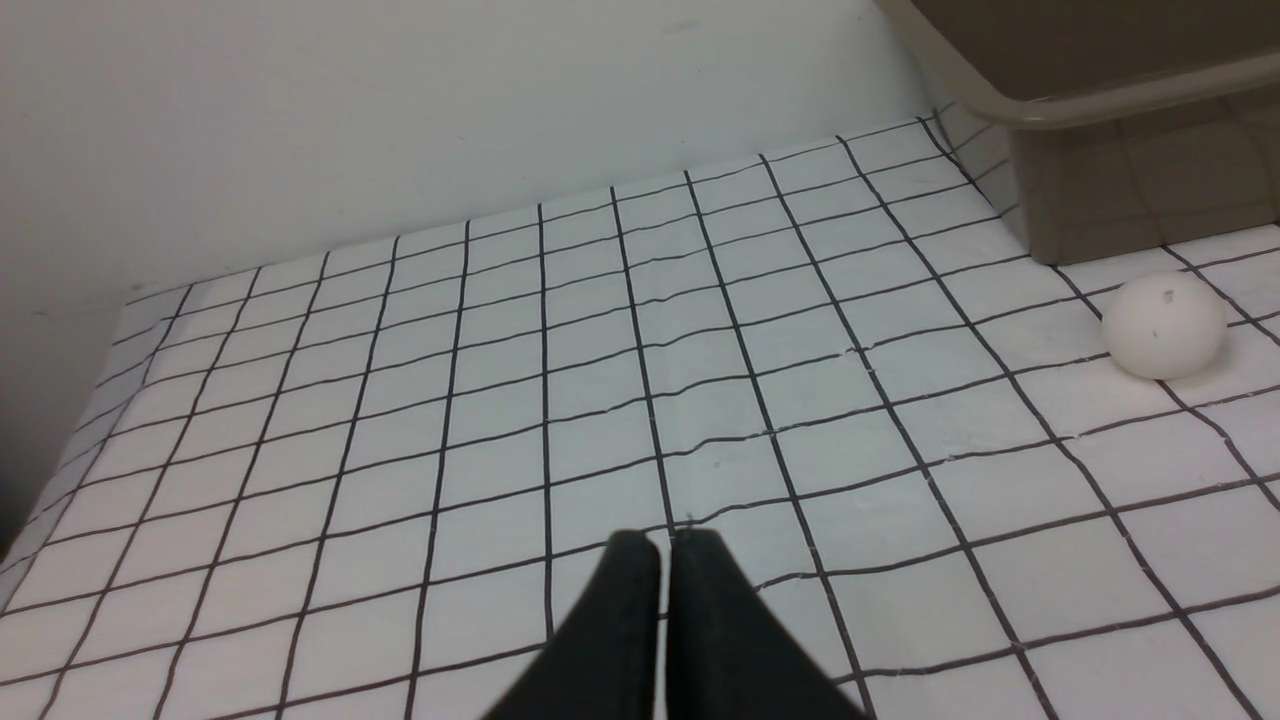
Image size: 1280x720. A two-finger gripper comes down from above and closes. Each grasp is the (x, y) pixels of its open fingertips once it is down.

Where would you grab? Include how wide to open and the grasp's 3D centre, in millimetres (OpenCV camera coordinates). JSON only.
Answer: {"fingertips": [[1052, 360], [1275, 343]], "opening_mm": 78, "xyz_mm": [198, -7, 348]}

